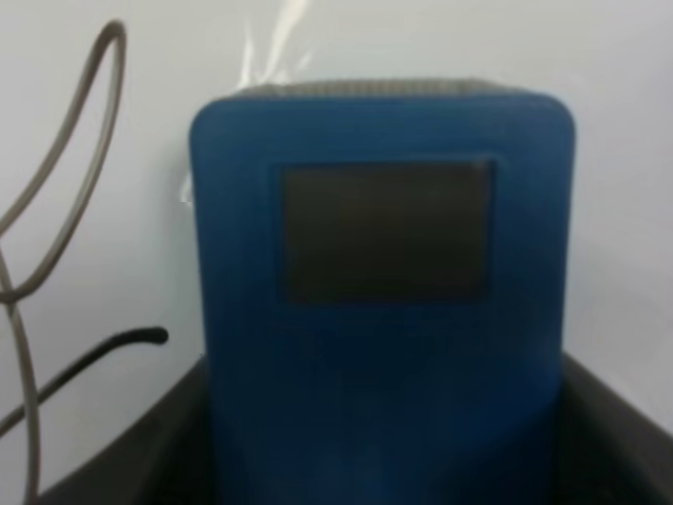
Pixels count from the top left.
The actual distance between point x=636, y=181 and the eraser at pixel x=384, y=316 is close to 8.9 centimeters.
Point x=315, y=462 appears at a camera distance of 9.2 centimeters.
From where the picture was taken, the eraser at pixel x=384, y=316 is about 8.8 centimeters away.
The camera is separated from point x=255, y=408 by 9.0 centimeters.
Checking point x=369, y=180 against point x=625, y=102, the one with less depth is point x=369, y=180.
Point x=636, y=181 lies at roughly 14.7 centimeters from the camera.
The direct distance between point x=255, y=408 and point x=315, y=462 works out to 1.2 centimeters.
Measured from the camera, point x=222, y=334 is 8.8 centimeters away.
